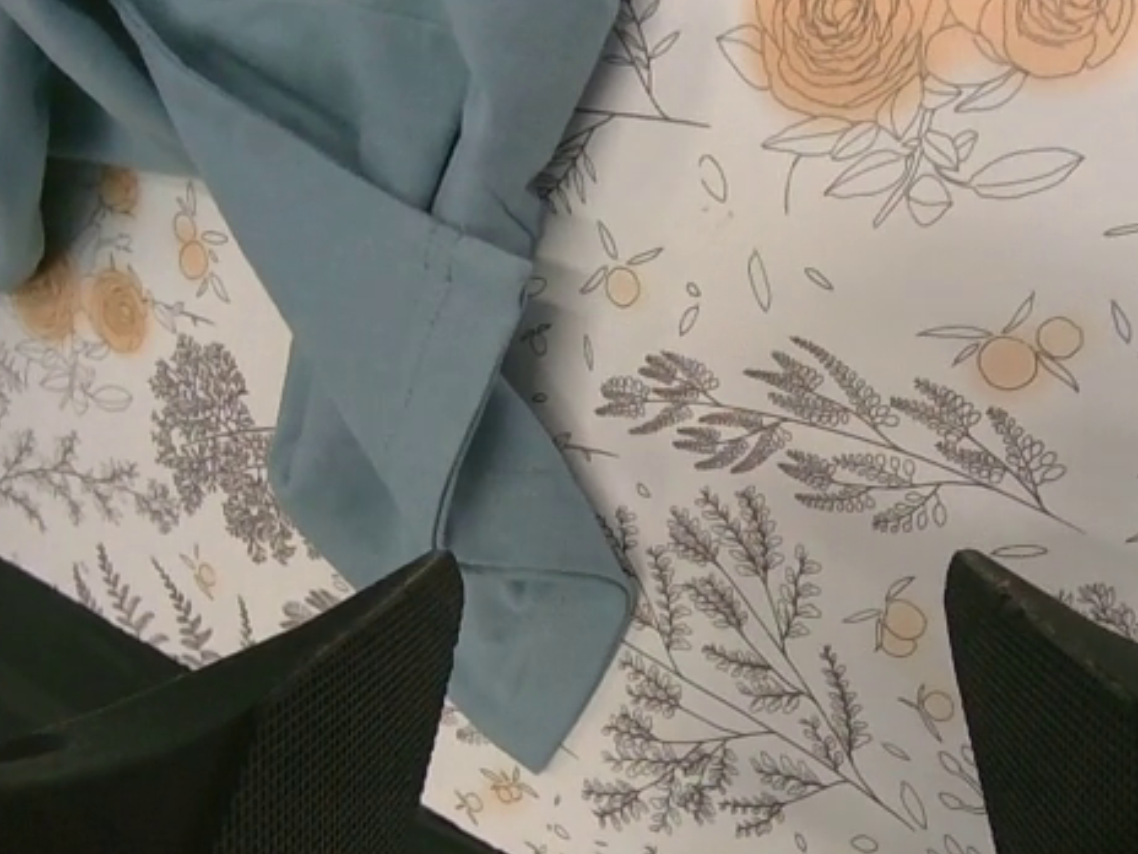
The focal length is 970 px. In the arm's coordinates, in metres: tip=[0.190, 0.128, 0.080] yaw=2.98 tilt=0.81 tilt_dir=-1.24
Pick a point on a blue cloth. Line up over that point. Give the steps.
Blue cloth: pixel (347, 33)
Going straight down, the gripper lands at: (845, 486)
Gap right in the picture ~ -0.103 m
Gap up in the picture ~ 0.097 m
Picture right, in the arm's axes = (cos(yaw), sin(yaw)) = (cos(2.98), sin(2.98)) = (-0.987, 0.161)
Picture up, in the arm's axes = (-sin(yaw), cos(yaw)) = (-0.161, -0.987)
Move = gap right * picture right + gap up * picture up = -0.103 * (-0.987, 0.161) + 0.097 * (-0.161, -0.987) = (0.086, -0.112) m
Goal = tip + move = (0.190, 0.128) + (0.086, -0.112) = (0.276, 0.016) m
Distance to move = sqrt(0.086**2 + (-0.112)**2) = 0.141 m
Already lined up (within 0.02 m)? 0.141 >= 0.02, so no
